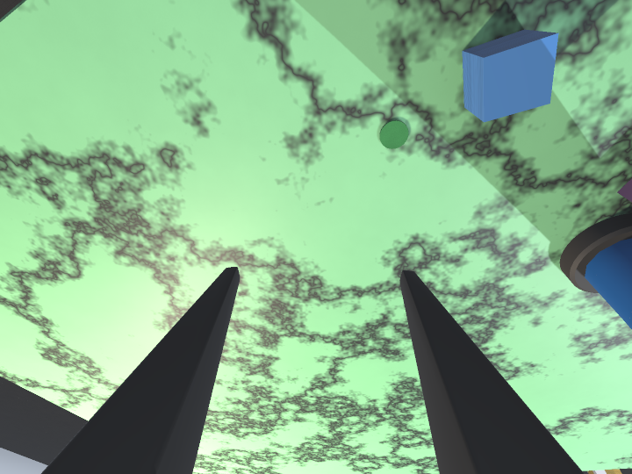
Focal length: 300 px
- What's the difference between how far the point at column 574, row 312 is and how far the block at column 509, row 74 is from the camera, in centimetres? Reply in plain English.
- The point at column 574, row 312 is farther by 18.0 cm.
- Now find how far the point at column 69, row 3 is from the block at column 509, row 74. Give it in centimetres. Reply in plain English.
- roughly 29.6 cm
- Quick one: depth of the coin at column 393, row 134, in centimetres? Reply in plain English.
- The depth is 24.5 cm.
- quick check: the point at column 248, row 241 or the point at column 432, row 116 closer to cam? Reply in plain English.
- It's the point at column 432, row 116.
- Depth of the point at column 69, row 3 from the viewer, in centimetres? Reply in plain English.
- That's 20.7 cm.
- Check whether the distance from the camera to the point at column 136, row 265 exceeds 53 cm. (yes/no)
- no
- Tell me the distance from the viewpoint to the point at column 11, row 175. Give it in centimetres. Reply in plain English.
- It's about 29.3 cm away.
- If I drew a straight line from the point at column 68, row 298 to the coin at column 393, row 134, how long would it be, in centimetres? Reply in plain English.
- I get 46.0 cm.
